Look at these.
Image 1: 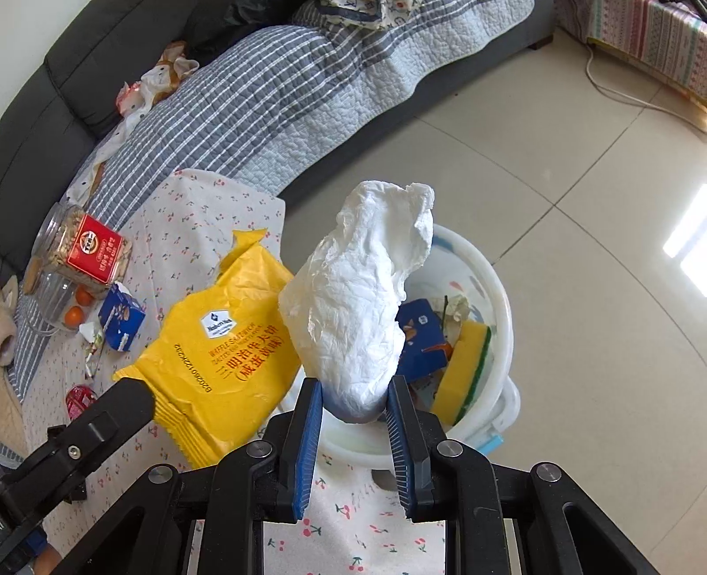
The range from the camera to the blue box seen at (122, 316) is 31 cm.
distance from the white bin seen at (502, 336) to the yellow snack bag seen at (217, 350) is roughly 17 cm
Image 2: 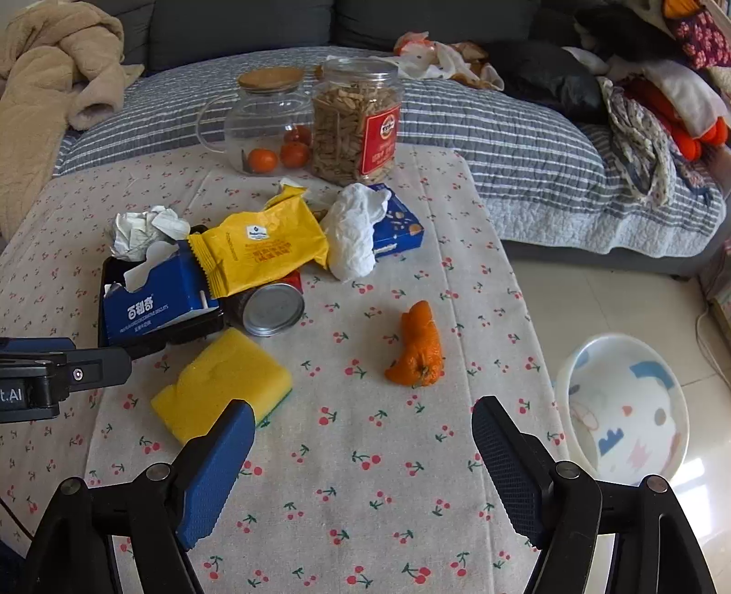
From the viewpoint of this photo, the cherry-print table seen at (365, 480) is 19 cm away.
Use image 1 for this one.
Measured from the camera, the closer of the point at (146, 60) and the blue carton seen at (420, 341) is the blue carton seen at (420, 341).
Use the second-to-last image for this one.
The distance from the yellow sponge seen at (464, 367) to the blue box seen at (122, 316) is 38 cm.
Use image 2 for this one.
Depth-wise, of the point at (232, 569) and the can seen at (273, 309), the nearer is the point at (232, 569).
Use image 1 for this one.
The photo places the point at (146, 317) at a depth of 33 cm.
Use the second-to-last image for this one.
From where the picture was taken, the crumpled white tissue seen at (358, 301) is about 11 cm away.
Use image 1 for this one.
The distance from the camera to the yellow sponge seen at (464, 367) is 26 cm.
